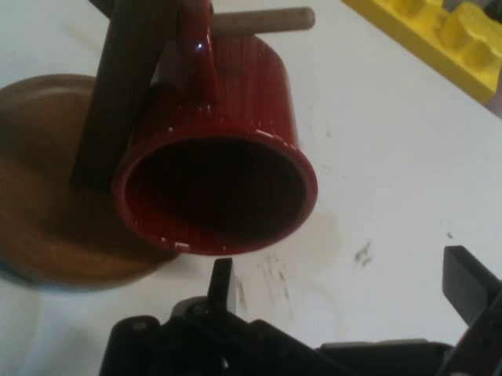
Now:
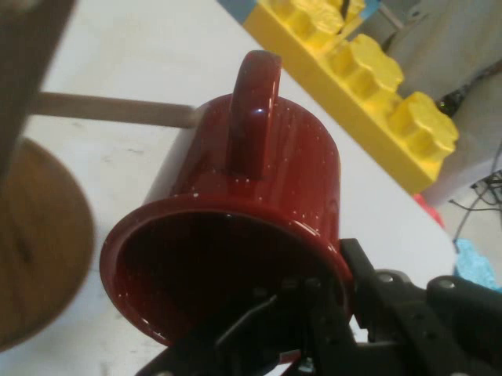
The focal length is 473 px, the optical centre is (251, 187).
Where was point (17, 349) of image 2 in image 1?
[163, 271]
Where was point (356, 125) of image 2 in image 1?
[406, 47]
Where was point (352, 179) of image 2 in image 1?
[421, 93]
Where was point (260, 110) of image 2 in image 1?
moved
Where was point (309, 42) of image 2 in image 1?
out of view
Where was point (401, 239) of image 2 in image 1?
[480, 144]
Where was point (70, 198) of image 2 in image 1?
hidden
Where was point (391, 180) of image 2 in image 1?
[460, 89]
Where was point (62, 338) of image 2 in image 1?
[197, 259]
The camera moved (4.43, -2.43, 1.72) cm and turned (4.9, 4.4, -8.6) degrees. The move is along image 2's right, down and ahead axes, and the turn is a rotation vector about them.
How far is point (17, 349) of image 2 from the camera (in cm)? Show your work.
In image 1: (163, 271)
Lens distortion: small
Corrected for the turn = (163, 271) rotated by (-4.9, -4.4, 8.6) degrees = (108, 298)
Disparity in x = 108 - 17 = 91 px
Pixels from centre = 108 - 251 = -143 px
Depth = (focal length · move right - pixels from centre · move ahead) / disparity = (473 · 4.43 - (-143) · 1.72) / 91 = (2095.39 - (-245.96)) / 91 = 2341.35 / 91 = 25.7 cm
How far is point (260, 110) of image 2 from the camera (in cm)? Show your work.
In image 1: it moved, so can't triangulate
Depth by eye ≈ 14.1 cm
